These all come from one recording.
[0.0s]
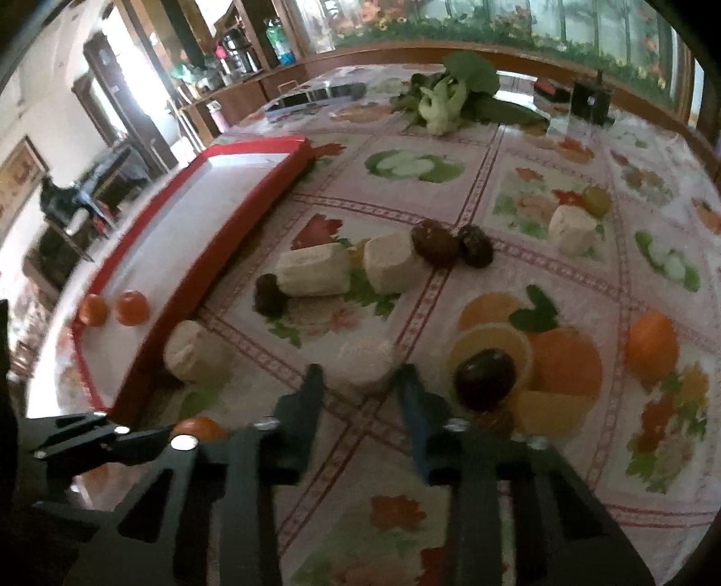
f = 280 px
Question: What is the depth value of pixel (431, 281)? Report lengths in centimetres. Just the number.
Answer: 14.8

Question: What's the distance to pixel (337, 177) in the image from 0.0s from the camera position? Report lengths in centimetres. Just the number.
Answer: 22.0

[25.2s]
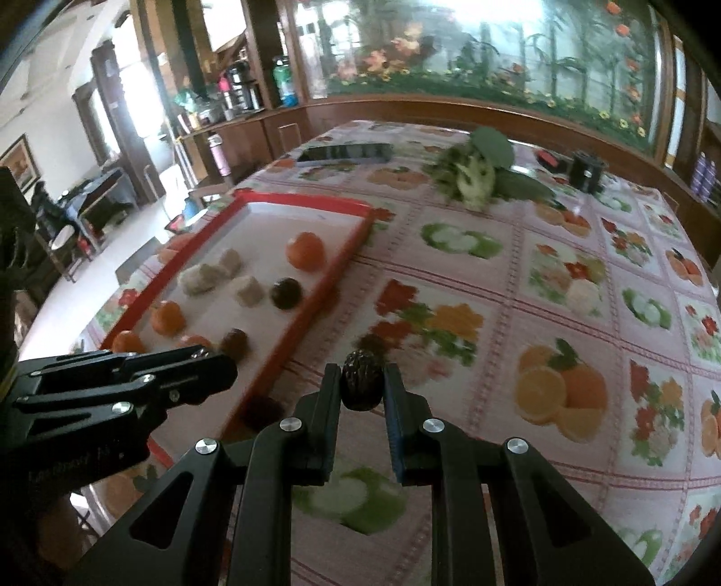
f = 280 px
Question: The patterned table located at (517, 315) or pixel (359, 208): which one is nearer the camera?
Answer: patterned table located at (517, 315)

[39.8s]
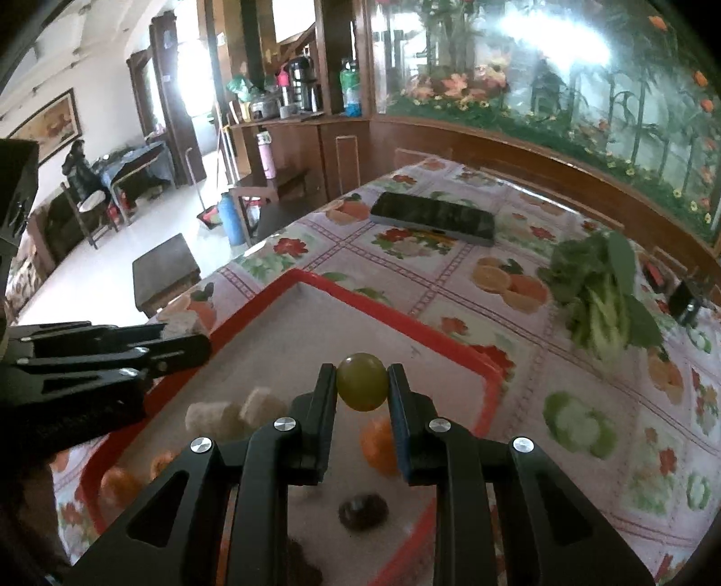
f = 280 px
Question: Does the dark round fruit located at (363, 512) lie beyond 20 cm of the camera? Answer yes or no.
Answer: No.

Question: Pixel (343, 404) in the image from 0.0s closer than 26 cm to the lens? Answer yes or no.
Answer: Yes.

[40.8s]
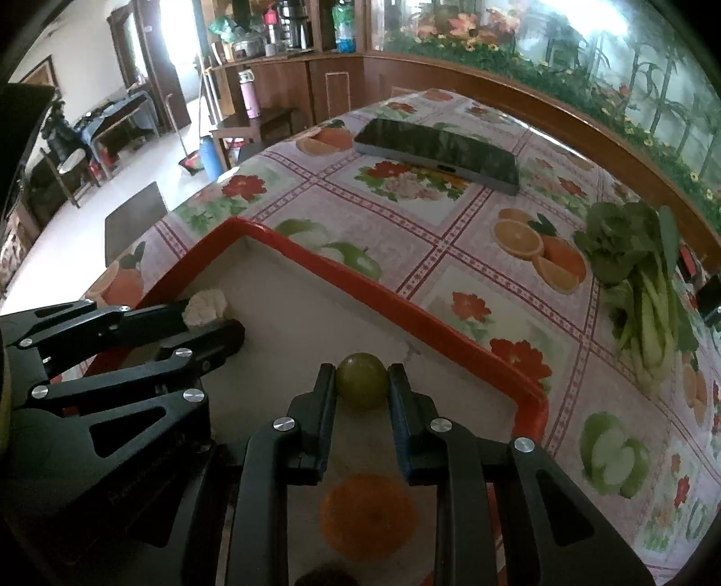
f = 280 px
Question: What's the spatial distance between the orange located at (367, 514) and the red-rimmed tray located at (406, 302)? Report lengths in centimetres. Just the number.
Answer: 8.6

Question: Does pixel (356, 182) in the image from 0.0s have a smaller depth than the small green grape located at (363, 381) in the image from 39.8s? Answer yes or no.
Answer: No.

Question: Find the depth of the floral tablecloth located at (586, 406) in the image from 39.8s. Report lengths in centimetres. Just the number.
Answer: 15.7

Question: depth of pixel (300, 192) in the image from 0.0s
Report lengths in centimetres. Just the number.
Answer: 22.1

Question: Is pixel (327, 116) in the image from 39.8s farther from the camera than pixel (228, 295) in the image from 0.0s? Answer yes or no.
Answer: Yes.

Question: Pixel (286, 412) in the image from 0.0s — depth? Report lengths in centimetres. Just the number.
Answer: 8.5

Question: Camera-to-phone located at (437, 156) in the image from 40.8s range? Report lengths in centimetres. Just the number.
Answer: 22.2

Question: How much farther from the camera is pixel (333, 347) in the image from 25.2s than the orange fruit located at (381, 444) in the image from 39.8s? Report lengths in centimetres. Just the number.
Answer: 6.6

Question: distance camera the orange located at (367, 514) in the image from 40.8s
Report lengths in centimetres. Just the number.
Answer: 7.4

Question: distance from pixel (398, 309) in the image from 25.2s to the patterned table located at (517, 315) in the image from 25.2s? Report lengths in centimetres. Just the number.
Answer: 9.9

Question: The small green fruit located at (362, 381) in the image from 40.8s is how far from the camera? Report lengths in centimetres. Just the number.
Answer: 10.7

